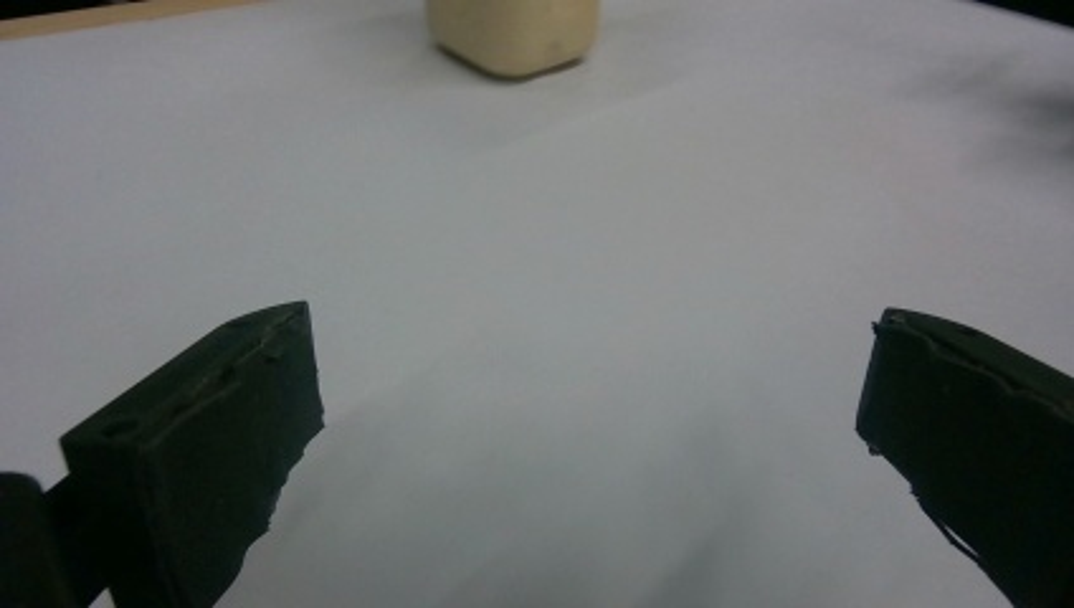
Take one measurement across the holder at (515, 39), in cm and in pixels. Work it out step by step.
Actual size ≈ 9.3 cm
Edge pixels: (434, 40), (593, 40)
Size in the image = 593 - 434 = 159 px
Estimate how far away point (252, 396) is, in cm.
7.2
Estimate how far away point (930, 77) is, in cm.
37.2
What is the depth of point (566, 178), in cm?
25.0
